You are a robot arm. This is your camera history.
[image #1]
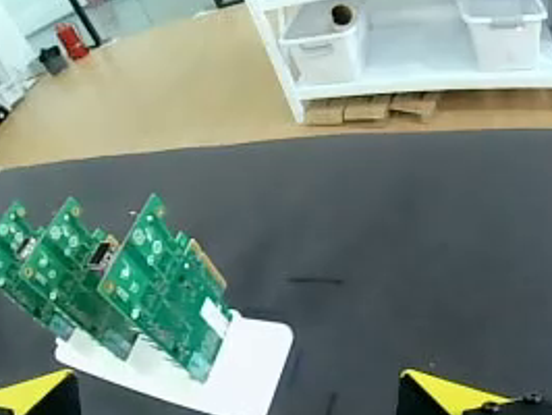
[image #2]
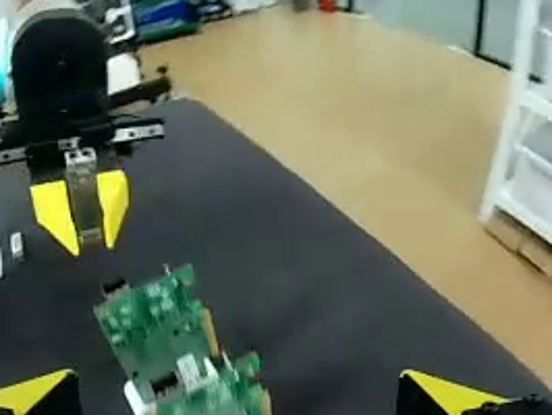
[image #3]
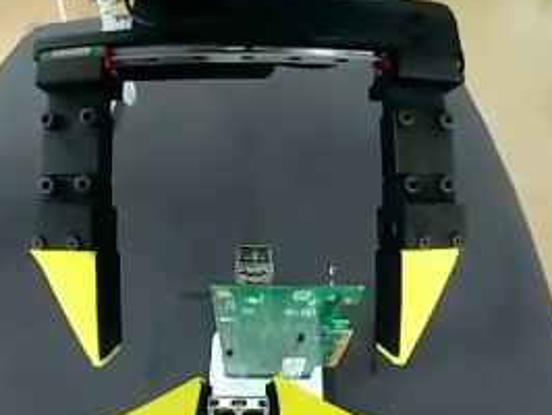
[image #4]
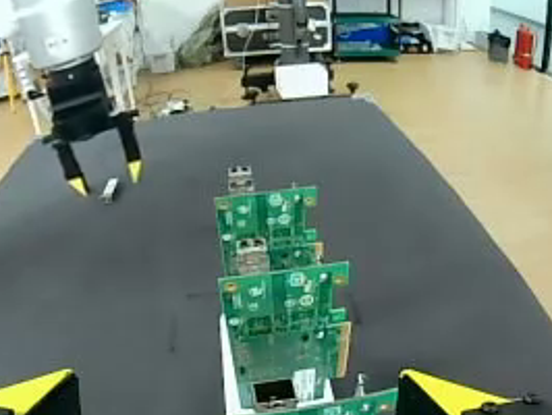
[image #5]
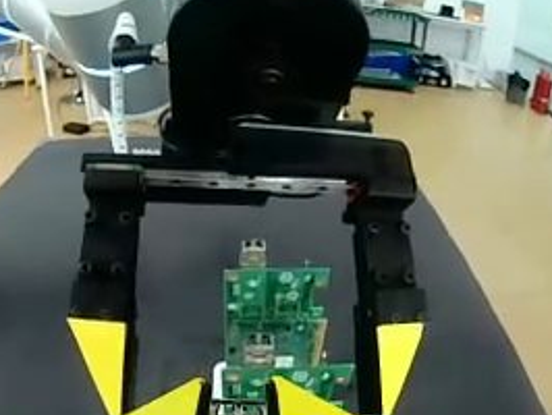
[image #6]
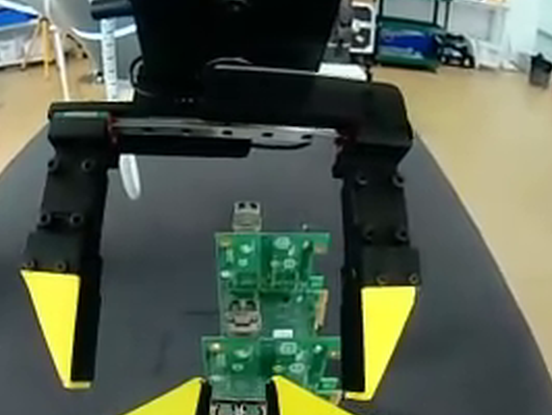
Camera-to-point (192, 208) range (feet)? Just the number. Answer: 1.7
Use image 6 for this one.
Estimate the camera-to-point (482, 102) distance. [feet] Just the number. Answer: 10.2
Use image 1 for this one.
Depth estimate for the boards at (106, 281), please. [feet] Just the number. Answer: 0.7
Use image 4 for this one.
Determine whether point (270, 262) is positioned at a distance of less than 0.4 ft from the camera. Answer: no
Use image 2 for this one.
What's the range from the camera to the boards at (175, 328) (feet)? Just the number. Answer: 0.9
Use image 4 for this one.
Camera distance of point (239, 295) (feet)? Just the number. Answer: 0.7
